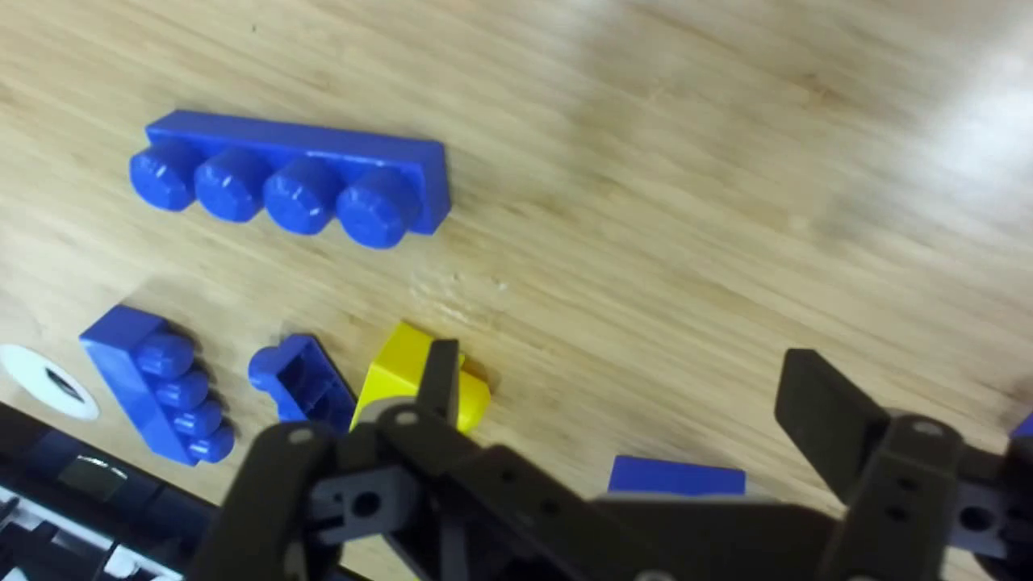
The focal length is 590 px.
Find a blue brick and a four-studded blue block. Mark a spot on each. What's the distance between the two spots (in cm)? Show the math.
Blue brick: at (292, 372), depth ≈ 32.6 cm
Four-studded blue block: at (242, 164), depth ≈ 22.9 cm
Difference across the image ≈ 9.5 cm
Depth difference = 32.6 − 22.9 = 9.7 cm
Total distance = √(difference across the image² + depth difference²) = √(9.5² + 9.7²) = 13.6 cm
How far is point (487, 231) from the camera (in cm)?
24.7
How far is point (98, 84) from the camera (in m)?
0.267
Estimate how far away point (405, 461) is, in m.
0.105
